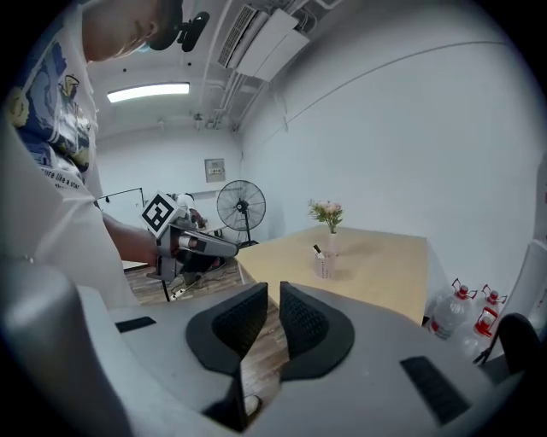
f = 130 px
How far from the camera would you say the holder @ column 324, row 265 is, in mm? 471 mm
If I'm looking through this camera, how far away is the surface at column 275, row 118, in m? 1.727 m
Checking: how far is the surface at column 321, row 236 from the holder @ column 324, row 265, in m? 0.542 m
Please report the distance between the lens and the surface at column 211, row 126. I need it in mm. 2492 mm
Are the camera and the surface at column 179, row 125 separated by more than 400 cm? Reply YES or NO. NO
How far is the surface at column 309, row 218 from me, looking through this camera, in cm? 154.5 cm
